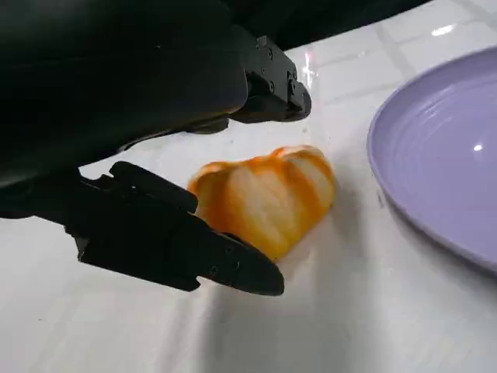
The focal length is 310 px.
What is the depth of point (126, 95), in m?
0.062
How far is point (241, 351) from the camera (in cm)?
15.4
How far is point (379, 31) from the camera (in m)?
0.393
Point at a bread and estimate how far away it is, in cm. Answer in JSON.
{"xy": [269, 198], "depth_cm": 17.1}
